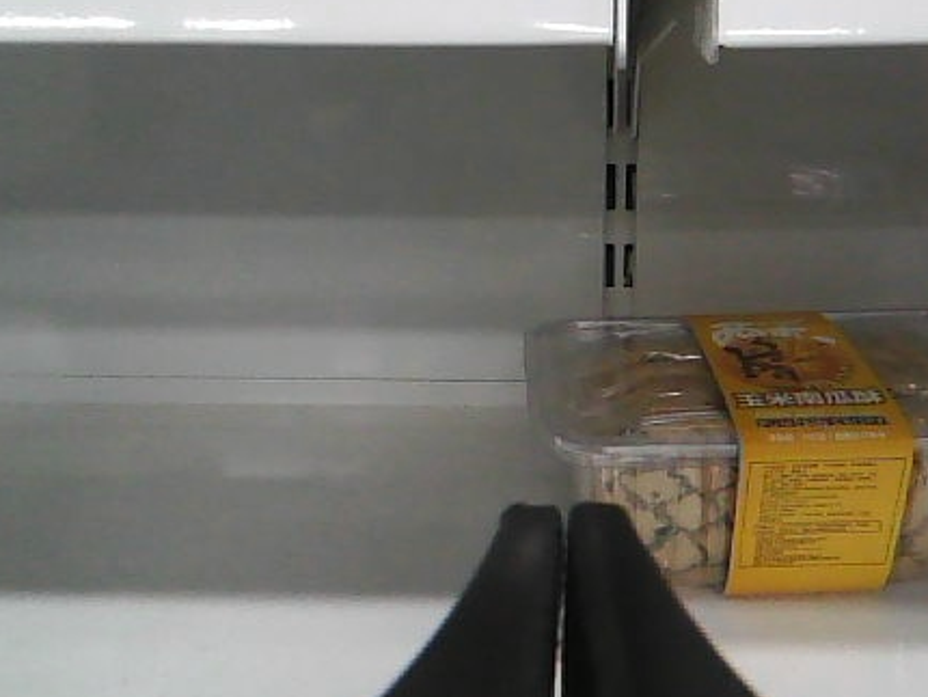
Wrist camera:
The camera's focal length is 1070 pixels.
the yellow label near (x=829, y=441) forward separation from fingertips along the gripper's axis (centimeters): 29.1
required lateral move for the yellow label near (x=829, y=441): right
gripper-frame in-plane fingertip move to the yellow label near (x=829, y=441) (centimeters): right by 11.1 / down by 13.6
